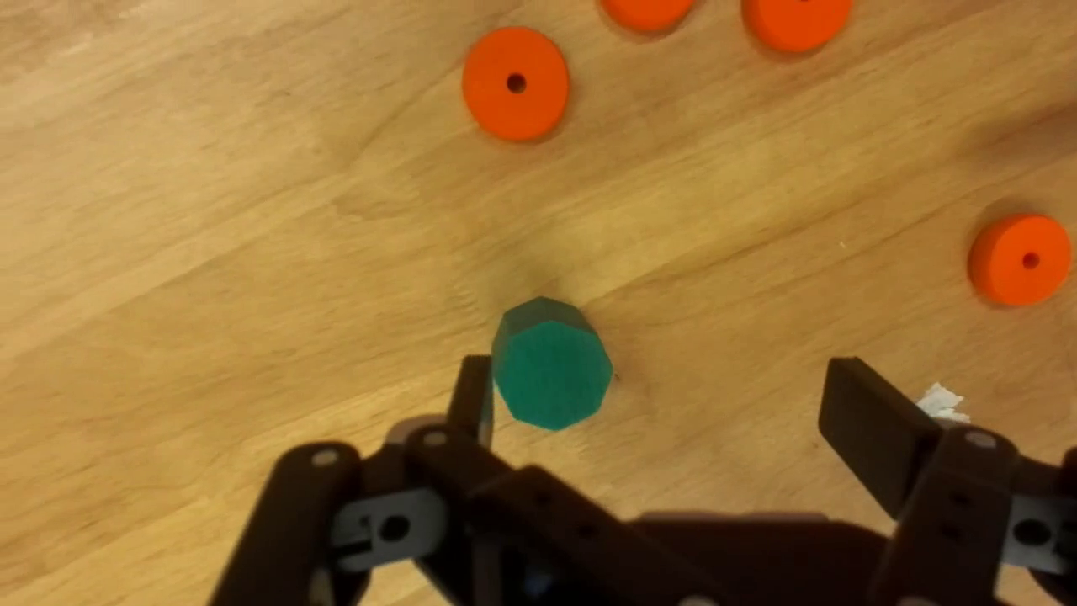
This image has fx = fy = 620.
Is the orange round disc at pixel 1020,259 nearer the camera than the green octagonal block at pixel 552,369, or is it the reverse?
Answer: The green octagonal block
